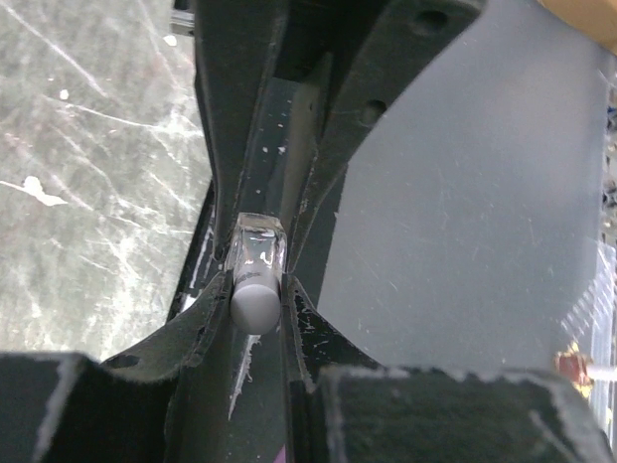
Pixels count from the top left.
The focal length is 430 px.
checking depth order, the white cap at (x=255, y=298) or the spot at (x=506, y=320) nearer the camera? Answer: the white cap at (x=255, y=298)
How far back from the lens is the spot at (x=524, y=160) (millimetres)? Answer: approximately 555 millimetres
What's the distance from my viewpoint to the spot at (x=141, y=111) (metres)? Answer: approximately 0.358 metres
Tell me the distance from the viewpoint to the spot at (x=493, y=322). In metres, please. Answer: approximately 0.491 metres
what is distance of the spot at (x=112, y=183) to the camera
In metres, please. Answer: approximately 0.339 metres
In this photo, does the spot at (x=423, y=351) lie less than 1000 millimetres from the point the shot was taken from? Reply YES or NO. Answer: YES
